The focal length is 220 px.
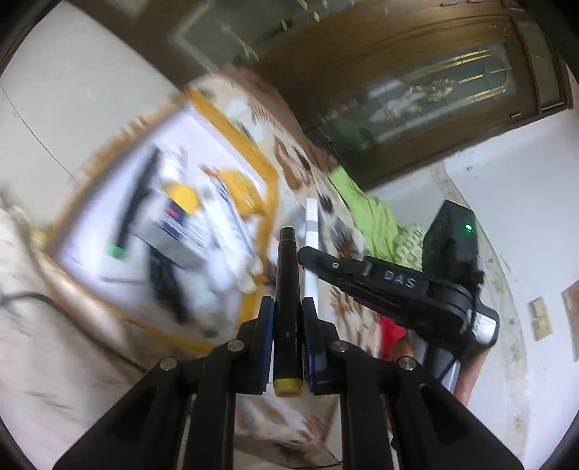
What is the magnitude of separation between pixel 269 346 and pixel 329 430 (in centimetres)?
41.1

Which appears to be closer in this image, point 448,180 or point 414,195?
point 448,180

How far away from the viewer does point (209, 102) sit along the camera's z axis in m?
0.286

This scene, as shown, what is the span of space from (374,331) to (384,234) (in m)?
0.354

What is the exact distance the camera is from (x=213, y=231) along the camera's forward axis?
0.240 metres

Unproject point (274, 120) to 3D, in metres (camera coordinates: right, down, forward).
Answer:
(-0.036, -0.343, 0.552)

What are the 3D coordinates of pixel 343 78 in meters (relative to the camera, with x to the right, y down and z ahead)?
(0.271, -0.794, 0.827)

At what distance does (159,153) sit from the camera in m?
0.224

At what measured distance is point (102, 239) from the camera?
0.518 feet

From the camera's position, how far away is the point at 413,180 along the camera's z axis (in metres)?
1.159

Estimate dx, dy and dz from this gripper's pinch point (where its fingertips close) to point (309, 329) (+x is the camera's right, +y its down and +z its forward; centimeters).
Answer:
(1.0, 0.1, -4.1)

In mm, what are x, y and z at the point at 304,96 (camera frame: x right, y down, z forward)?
(84, -732, 926)

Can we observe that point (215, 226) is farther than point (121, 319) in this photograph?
Yes

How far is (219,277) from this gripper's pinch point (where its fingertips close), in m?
0.126

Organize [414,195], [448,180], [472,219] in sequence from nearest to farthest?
[472,219] < [448,180] < [414,195]

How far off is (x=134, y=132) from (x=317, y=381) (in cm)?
26.8

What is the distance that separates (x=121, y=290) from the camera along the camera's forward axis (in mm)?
163

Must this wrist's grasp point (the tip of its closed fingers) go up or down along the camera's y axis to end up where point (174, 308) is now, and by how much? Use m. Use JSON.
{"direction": "down", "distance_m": 0.030}

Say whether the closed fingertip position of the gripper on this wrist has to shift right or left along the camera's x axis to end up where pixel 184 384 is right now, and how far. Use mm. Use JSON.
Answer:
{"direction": "left", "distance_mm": 36}

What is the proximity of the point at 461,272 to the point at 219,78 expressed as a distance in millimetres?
620

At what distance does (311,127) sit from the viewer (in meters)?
1.058

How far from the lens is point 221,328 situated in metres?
0.216

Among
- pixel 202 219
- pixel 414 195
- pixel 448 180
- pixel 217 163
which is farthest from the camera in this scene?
pixel 414 195

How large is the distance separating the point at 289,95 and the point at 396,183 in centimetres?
80.1

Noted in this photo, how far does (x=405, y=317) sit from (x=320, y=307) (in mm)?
332

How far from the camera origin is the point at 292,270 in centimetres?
13.3

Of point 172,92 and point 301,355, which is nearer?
point 301,355
